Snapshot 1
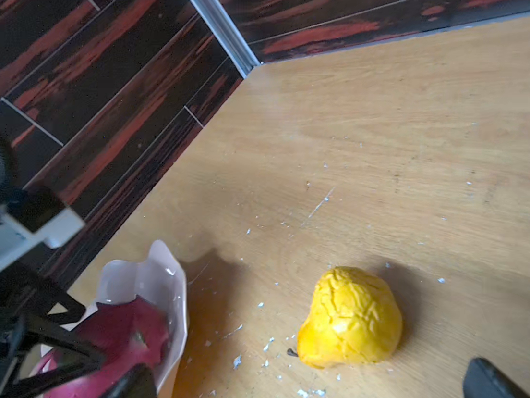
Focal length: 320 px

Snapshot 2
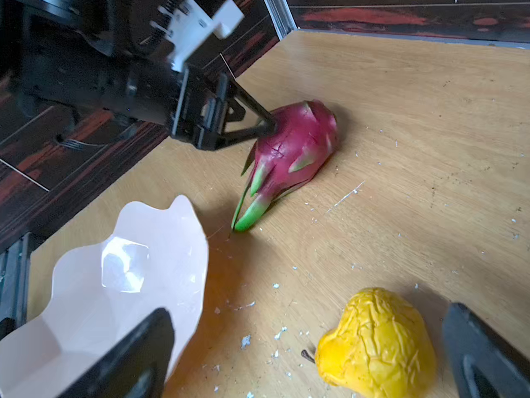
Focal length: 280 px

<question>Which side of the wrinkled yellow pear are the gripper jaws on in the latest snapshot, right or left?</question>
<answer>Left.</answer>
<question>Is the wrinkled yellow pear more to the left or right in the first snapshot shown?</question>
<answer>Right.</answer>
